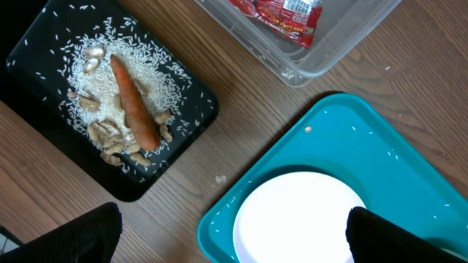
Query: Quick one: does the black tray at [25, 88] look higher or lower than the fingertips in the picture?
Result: The black tray at [25, 88] is higher in the picture.
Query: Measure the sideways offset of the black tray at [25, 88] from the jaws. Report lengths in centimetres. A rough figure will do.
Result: That's 28 centimetres left.
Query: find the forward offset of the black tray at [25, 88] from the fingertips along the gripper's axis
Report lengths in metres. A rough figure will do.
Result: Roughly 0.24 metres ahead of the tips.
